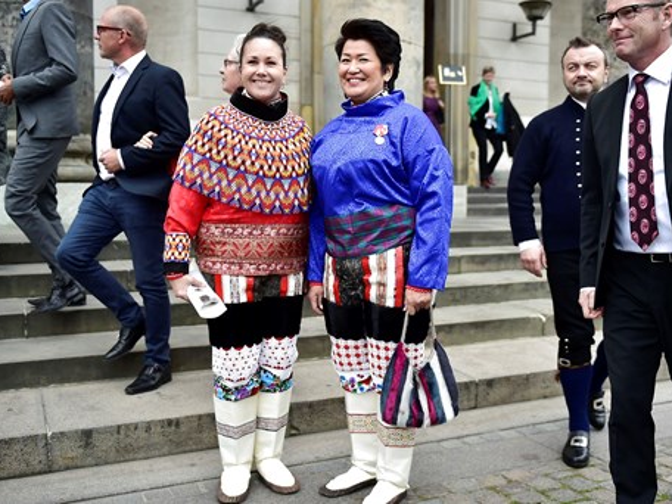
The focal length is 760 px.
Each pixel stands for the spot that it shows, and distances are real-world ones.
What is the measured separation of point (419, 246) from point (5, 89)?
318 cm

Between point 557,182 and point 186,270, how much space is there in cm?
194

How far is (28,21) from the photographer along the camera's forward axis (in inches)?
192

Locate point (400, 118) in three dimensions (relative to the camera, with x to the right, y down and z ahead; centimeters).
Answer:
(27, -56, 317)

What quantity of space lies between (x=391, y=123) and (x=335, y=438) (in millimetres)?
1949

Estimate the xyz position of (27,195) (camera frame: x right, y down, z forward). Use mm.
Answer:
(-1930, -355, 4865)

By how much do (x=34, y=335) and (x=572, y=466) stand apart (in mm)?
3404

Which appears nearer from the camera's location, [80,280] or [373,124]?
[373,124]

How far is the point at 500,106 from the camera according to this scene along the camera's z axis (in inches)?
510

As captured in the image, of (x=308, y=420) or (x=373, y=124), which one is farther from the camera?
(x=308, y=420)

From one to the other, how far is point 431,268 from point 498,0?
1223 centimetres

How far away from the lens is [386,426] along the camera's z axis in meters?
3.34

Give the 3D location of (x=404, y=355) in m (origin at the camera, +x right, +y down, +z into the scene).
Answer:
(0.29, 0.44, 3.24)

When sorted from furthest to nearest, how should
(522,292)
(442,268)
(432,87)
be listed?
(432,87) > (522,292) > (442,268)

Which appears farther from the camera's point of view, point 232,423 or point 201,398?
point 201,398

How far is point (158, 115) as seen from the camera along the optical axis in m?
4.13

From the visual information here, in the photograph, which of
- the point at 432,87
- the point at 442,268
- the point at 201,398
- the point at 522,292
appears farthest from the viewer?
the point at 432,87

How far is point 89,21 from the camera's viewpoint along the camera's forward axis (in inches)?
280

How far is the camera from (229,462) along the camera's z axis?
3.48 meters

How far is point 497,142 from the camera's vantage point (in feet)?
42.0

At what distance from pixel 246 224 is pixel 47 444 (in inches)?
60.4

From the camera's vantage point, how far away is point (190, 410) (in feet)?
13.5

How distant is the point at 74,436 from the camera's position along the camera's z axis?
3807 mm
